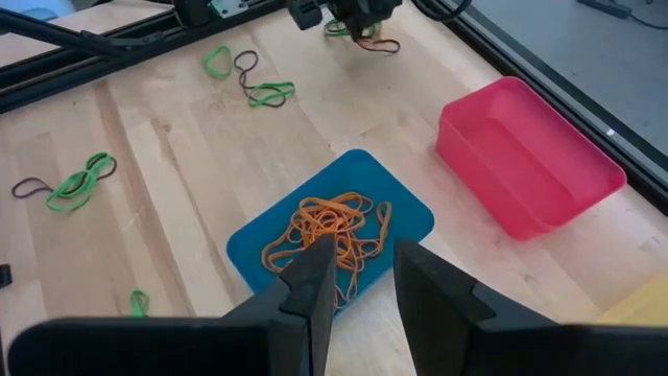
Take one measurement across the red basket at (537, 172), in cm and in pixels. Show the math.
Actual size ≈ 13.9 cm
Edge pixels: (476, 195), (565, 119)
Apparent size = √((565 − 476)² + (195 − 119)²) = 117 px
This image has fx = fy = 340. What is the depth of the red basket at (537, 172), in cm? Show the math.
Depth = focal length × actual size / apparent size = 340 × 13.9 / 117 = 40.4 cm
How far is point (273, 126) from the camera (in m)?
0.482
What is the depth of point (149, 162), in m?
0.455
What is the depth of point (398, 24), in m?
0.587
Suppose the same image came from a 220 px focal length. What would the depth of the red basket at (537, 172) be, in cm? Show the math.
Depth = focal length × actual size / apparent size = 220 × 13.9 / 117 = 26.1 cm
